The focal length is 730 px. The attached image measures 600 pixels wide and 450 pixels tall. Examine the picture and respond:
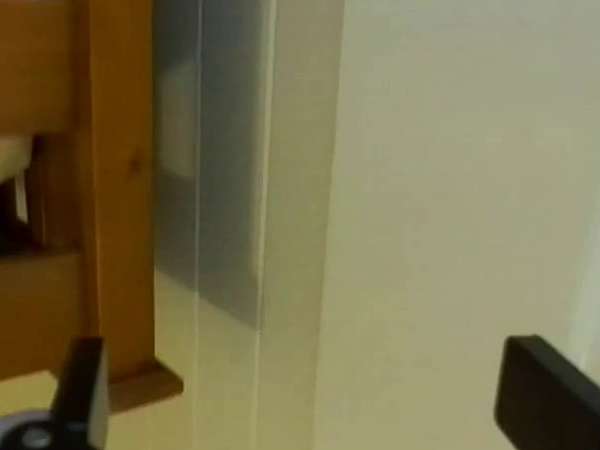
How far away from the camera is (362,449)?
413 millimetres

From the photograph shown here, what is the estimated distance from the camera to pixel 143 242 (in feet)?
1.432

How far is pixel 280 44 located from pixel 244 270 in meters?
0.156

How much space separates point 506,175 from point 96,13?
223 mm

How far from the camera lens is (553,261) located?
0.319 m

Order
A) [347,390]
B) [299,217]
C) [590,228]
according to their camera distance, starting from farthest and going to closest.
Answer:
1. [299,217]
2. [347,390]
3. [590,228]

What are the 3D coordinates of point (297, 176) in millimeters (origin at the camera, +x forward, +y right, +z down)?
(456, -3, -29)

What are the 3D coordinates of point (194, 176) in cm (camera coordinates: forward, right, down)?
(55.1, -8.0, -3.7)

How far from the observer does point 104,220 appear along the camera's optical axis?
416 millimetres

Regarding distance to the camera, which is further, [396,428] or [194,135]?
[194,135]

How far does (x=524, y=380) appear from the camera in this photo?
6.24 inches

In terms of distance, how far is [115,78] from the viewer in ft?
1.321

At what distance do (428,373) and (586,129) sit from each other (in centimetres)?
13.6

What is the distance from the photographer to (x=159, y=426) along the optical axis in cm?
65.8

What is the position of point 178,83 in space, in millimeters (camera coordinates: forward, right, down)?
(552, -92, -107)

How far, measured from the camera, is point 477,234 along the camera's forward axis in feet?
1.122

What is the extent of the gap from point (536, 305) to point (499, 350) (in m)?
0.028

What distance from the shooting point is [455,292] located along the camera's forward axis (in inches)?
13.96

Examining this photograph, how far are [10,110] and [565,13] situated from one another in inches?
10.48

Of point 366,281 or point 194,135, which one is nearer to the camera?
point 366,281

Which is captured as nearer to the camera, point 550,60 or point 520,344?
point 520,344

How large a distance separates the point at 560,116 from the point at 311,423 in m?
0.230

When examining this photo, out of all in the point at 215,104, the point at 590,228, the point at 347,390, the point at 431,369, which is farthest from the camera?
the point at 215,104
